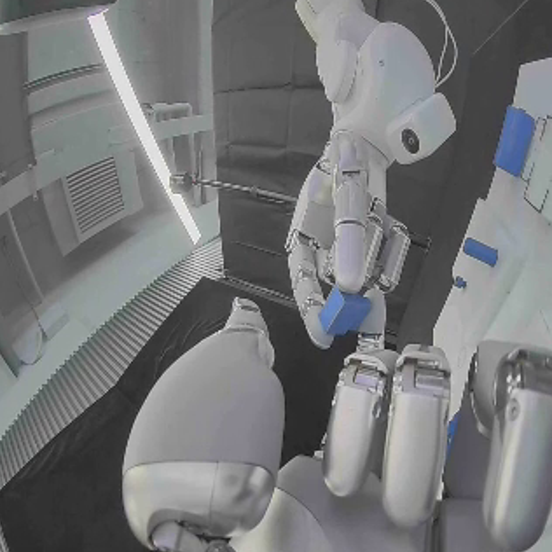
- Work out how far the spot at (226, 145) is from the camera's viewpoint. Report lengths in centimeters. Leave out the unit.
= 117.2
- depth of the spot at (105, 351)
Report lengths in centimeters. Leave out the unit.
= 129.8
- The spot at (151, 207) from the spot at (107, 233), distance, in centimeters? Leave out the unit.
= 49.2
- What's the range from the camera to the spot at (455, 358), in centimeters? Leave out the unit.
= 24.8
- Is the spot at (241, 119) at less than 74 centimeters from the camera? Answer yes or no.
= No.
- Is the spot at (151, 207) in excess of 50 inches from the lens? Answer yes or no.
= Yes.
